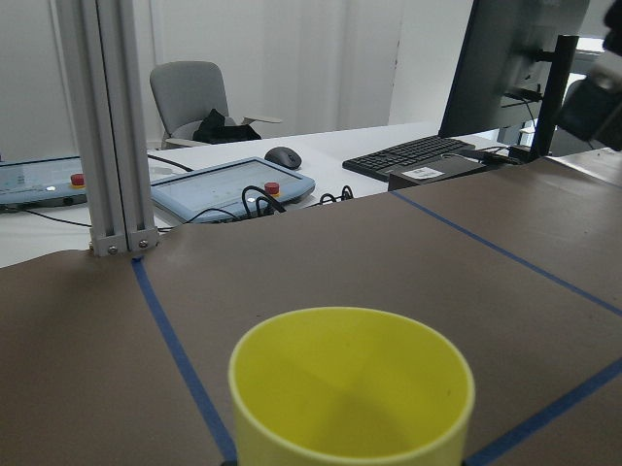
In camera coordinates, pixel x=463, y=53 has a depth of 83.0 centimeters.
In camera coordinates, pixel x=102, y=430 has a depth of 30.1 centimeters.
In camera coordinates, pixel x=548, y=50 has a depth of 100.4 centimeters.
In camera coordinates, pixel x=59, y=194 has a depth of 82.3 centimeters.
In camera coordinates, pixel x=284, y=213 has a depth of 62.3 centimeters.
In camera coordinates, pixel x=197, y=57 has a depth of 230.2 centimeters.
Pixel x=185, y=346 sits 37.9 centimeters from the camera.
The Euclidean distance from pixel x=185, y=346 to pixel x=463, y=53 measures 73.1 centimeters.
